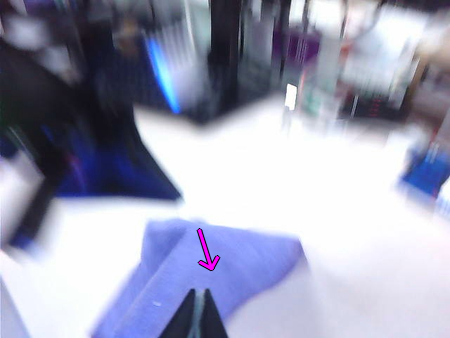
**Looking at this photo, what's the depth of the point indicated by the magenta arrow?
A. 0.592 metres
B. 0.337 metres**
B. 0.337 metres

